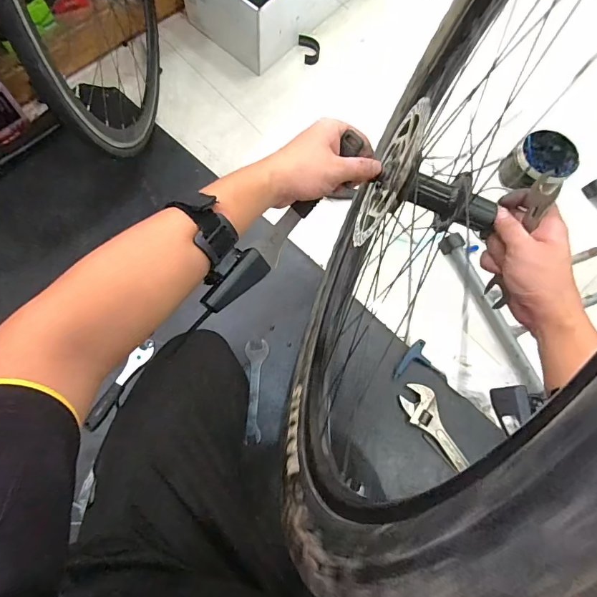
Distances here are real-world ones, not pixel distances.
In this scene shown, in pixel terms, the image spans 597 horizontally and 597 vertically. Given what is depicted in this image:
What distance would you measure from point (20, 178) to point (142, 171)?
0.974 ft

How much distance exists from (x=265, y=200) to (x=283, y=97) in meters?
0.760

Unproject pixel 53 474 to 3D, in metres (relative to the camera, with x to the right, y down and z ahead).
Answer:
(-0.124, 0.088, 0.197)

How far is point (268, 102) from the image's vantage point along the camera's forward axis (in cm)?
99.7

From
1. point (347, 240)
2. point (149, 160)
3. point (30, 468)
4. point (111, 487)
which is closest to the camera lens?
point (30, 468)

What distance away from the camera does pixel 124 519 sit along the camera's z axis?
43.9 centimetres

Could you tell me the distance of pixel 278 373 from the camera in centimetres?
82.9

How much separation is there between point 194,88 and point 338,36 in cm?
43.0

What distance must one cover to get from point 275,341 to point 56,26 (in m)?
0.974

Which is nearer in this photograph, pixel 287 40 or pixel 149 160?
pixel 149 160

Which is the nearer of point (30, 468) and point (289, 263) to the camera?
point (30, 468)

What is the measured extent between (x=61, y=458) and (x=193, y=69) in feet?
3.598

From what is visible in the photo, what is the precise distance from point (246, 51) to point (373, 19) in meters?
0.387

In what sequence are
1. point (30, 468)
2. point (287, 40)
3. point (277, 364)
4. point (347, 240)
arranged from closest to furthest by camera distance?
point (30, 468)
point (347, 240)
point (277, 364)
point (287, 40)

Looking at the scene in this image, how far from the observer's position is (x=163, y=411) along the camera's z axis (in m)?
0.535

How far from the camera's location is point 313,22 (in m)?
1.075

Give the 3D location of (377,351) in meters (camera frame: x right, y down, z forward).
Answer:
(0.156, 0.109, 0.845)

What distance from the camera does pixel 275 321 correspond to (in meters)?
0.861

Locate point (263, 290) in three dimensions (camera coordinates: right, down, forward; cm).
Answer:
(-8.2, -1.8, 86.8)

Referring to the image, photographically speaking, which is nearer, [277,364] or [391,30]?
[277,364]

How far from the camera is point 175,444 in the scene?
20.06 inches

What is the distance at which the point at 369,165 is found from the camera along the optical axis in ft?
1.309

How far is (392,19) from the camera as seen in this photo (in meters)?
1.118
